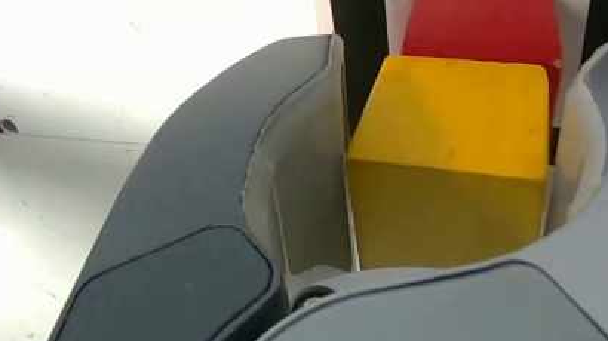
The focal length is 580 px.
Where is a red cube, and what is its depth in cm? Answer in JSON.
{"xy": [456, 22], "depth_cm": 16.1}
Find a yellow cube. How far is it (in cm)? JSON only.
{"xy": [447, 159], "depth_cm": 11.5}
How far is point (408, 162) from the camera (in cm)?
11.5
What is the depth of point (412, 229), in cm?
12.1
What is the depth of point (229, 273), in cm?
6.9
